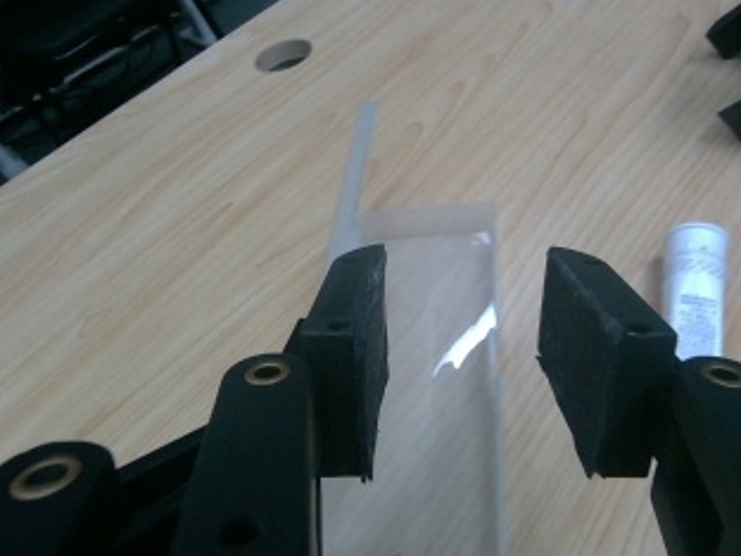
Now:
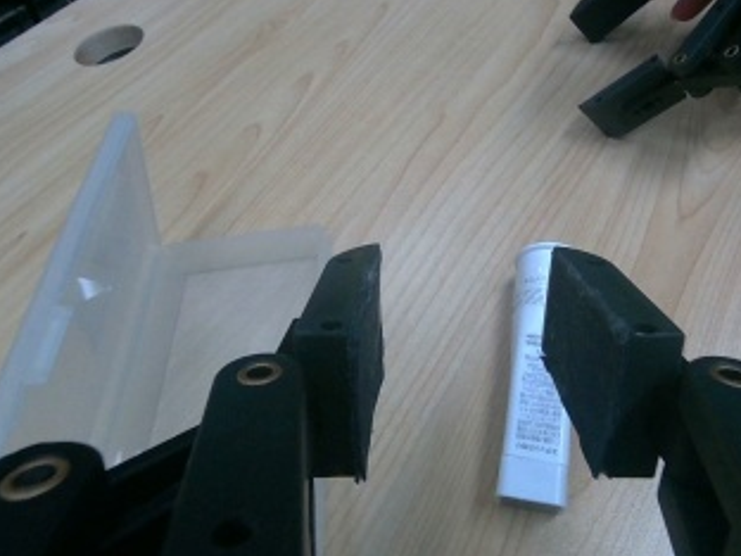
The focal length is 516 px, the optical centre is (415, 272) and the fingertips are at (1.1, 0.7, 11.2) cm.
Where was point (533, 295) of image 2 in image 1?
[685, 265]
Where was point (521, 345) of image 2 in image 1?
[675, 304]
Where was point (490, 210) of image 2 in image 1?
[633, 199]
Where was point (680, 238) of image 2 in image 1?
out of view
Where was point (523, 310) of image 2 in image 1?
[676, 277]
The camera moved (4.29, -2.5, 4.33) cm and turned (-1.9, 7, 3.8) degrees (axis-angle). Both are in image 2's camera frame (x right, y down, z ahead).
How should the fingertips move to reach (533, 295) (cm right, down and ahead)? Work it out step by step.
In image 1: (685, 265)
Lens distortion: small
With the camera's turn undone = (685, 265) rotated by (1.9, -7, -3.8) degrees = (608, 234)
Shift in x = 608 − 533 = 75 px
Pixels from centre = 608 − 415 = 193 px
Depth = (focal length × move right − pixels from centre × move ahead) / shift = (516 × 4.29 − 193 × 4.33) / 75 = (2213.64 − 835.69) / 75 = 1377.95 / 75 = 18.4 cm
Right of the camera = (x − centre x) × depth / focal length = (533 − 415) × 18.4 / 516 = 4.2 cm
Down from the camera = (y − centre y) × depth / focal length = (295 − 272) × 18.4 / 516 = 0.8 cm
Offset = (right, down, depth) − fingertips = (4.2, 0.8, 18.4) − (1.1, 0.7, 11.2) = (3.1, 0.1, 7.2) cm
Would the fingertips close on that exact spot? no
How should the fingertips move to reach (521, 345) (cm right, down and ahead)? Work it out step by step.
In image 1: (675, 304)
Lens distortion: small
With the camera's turn undone = (675, 304) rotated by (1.9, -7, -3.8) degrees = (601, 271)
Shift in x = 601 − 521 = 80 px
Pixels from centre = 601 − 415 = 186 px
Depth = (focal length × move right − pixels from centre × move ahead) / shift = (516 × 4.29 − 186 × 4.33) / 80 = (2213.64 − 805.38) / 80 = 1408.26 / 80 = 17.6 cm
Right of the camera = (x − centre x) × depth / focal length = (521 − 415) × 17.6 / 516 = 3.6 cm
Down from the camera = (y − centre y) × depth / focal length = (345 − 272) × 17.6 / 516 = 2.5 cm
Offset = (right, down, depth) − fingertips = (3.6, 2.5, 17.6) − (1.1, 0.7, 11.2) = (2.5, 1.8, 6.4) cm
Would the fingertips close on that exact spot? no
